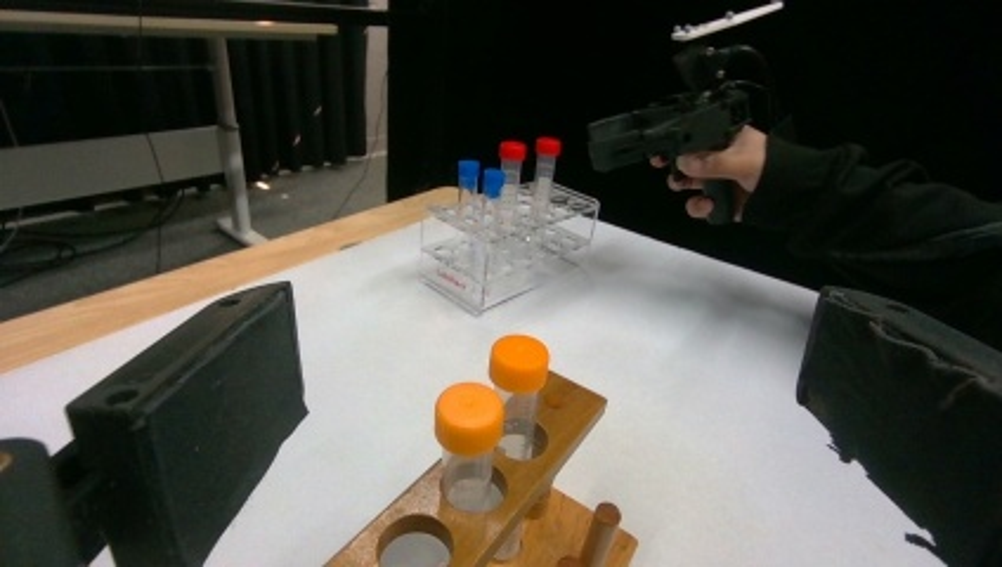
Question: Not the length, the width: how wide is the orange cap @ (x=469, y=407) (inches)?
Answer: 0.8 inches.

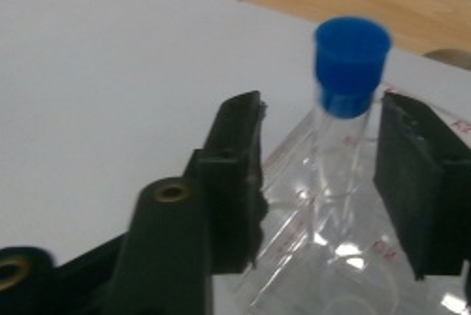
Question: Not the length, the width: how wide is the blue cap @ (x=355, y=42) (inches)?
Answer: 0.5 inches.

